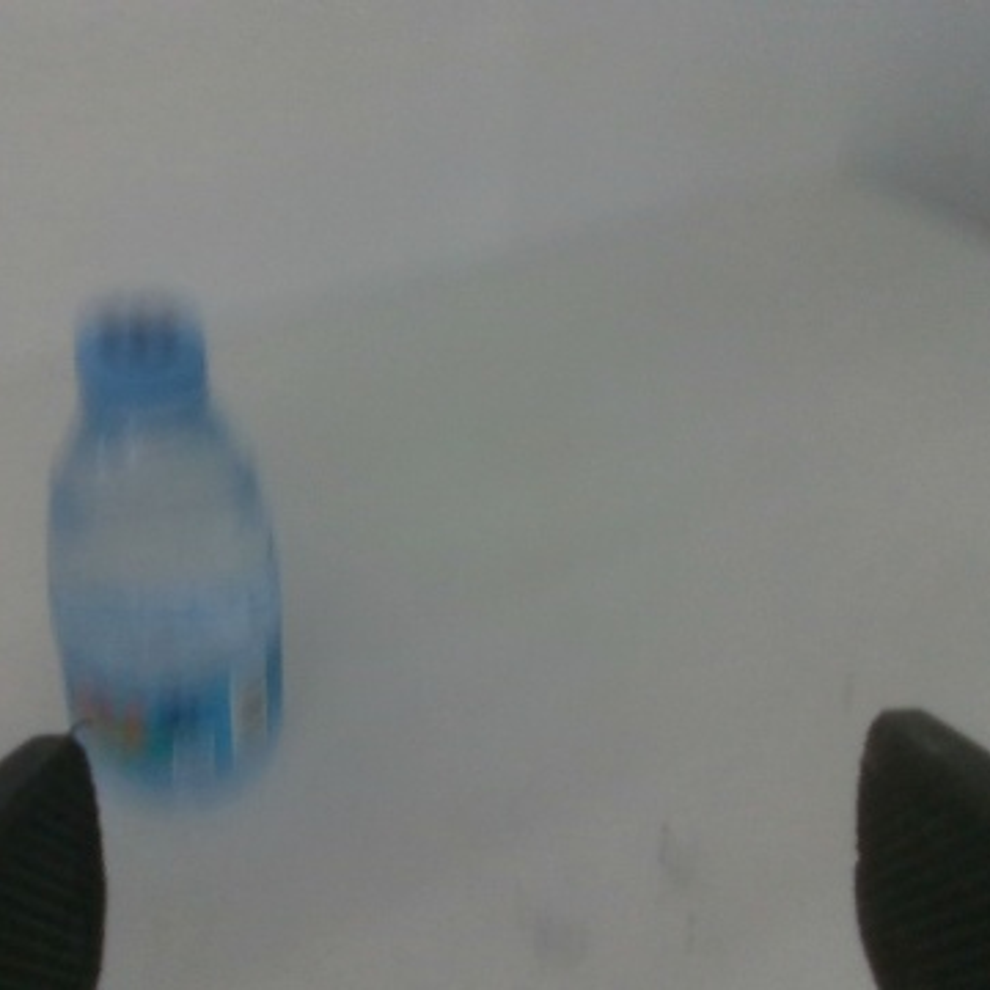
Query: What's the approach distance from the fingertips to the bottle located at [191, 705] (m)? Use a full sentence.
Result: Along the gripper's pointing direction, the bottle located at [191, 705] lies ahead of the fingertips by 0.21 metres.
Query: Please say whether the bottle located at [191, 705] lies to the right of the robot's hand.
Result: no
